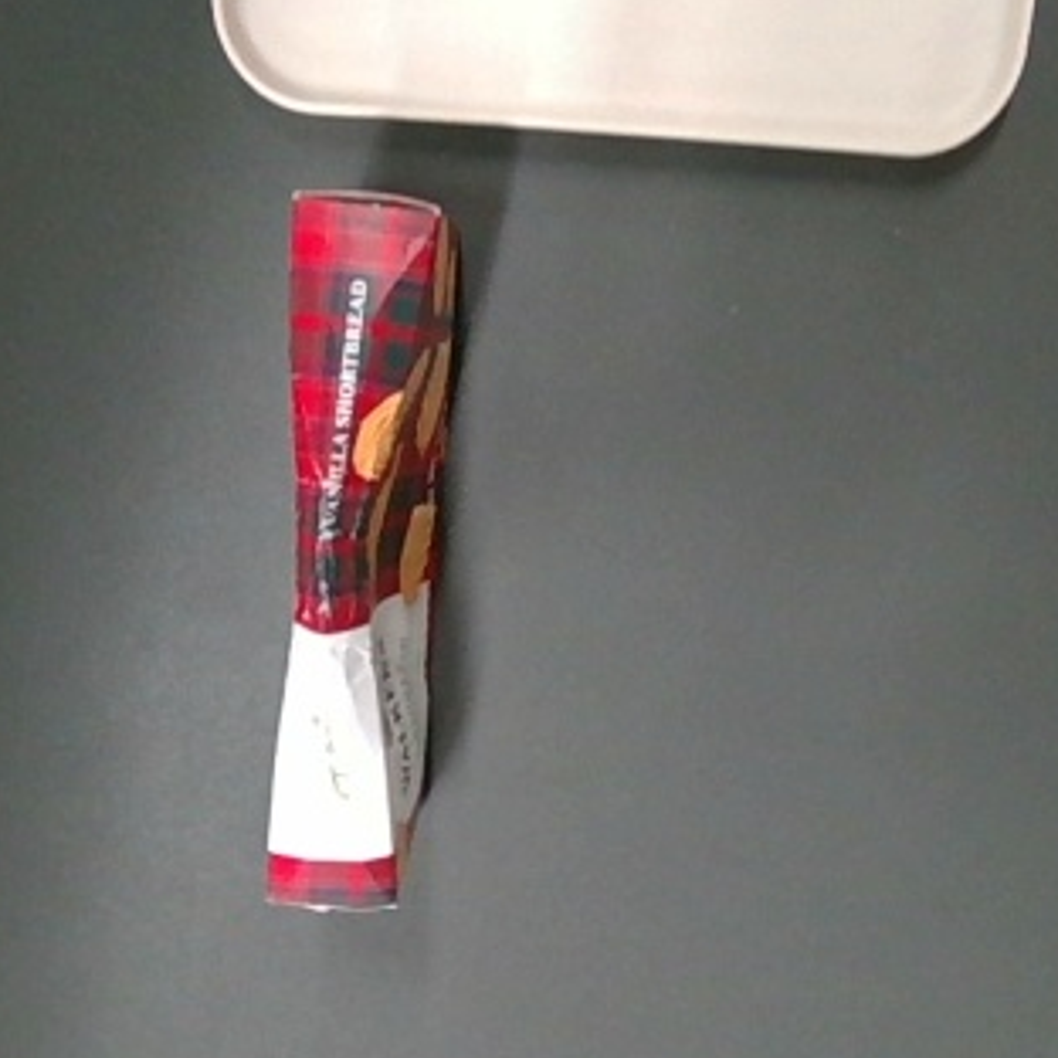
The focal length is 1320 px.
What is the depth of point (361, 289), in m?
0.358
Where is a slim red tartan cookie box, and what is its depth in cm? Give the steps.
Position in the image: (371, 256)
Endpoints: (349, 908), (376, 193)
Size in pixels = √((376 - 349)² + (908 - 193)²) = 716 px
Physical size ≈ 20.9 cm
Depth = focal length · physical size / size in pixels = 1320 · 20.9 / 716 = 38.5 cm
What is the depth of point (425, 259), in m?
0.363
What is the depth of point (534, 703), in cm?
49.6
